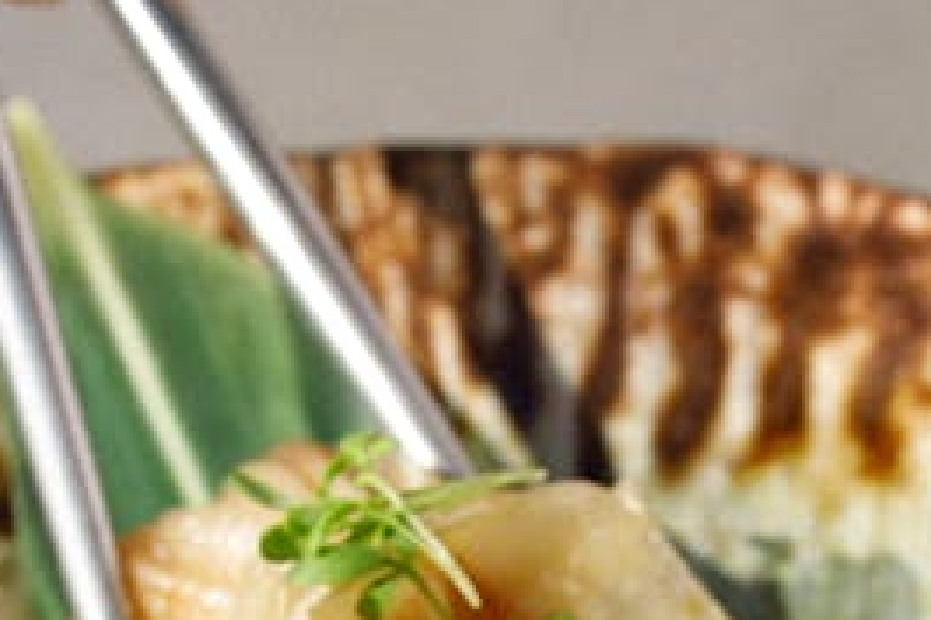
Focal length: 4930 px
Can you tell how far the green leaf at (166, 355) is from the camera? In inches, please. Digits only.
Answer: 18.4
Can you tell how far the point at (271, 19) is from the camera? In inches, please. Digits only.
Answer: 26.5
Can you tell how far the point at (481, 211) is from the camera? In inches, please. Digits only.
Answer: 18.8
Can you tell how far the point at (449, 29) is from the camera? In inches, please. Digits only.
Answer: 26.5
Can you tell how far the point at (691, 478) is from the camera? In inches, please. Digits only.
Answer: 18.5
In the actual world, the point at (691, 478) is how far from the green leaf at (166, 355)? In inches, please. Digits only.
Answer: 2.0
